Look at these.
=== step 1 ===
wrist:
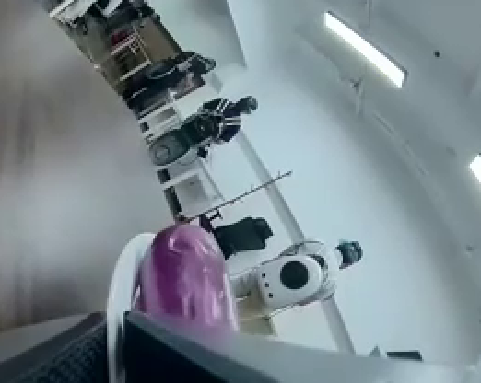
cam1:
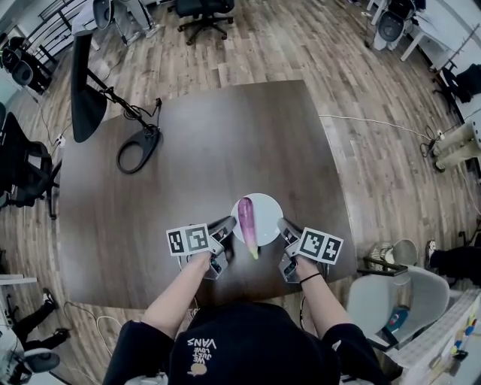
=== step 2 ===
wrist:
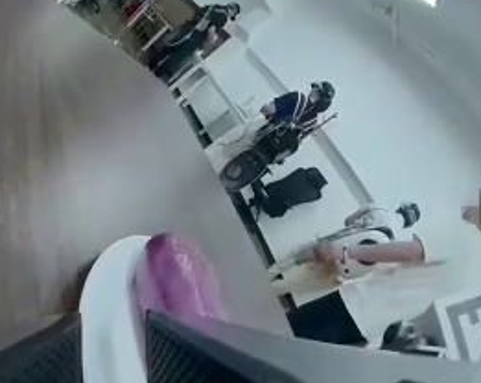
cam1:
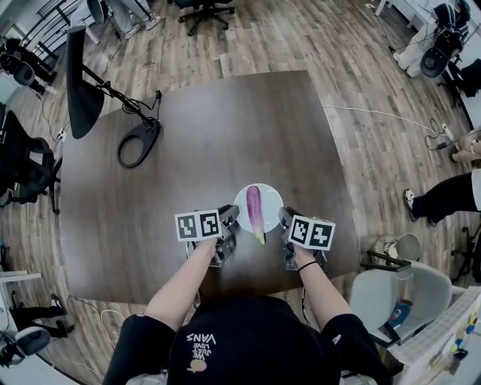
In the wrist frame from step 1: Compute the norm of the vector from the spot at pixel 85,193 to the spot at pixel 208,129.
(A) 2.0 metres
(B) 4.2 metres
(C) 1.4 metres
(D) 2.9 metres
D

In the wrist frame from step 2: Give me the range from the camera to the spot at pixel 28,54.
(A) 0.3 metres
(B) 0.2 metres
B

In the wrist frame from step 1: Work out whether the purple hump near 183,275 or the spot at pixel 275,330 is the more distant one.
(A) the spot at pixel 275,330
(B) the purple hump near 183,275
A

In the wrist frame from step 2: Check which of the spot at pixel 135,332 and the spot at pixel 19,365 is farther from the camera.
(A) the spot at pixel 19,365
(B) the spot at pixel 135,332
B

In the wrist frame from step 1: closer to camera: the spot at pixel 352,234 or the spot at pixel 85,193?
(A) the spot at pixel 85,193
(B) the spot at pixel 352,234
A

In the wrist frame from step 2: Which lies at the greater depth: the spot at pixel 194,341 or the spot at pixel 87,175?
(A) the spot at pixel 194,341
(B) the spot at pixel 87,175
B

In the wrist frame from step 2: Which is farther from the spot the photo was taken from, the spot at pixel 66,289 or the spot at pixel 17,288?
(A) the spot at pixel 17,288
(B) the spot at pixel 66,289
B

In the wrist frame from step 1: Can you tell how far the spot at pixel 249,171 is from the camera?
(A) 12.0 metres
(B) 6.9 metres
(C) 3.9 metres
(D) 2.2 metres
C

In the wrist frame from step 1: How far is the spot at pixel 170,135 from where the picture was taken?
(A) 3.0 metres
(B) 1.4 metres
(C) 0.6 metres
A

